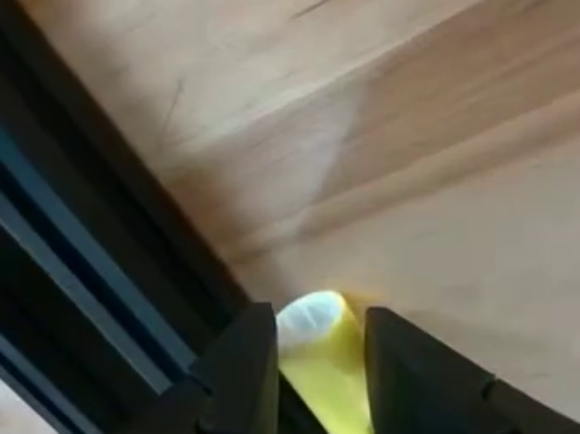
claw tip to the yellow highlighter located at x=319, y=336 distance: 4 mm
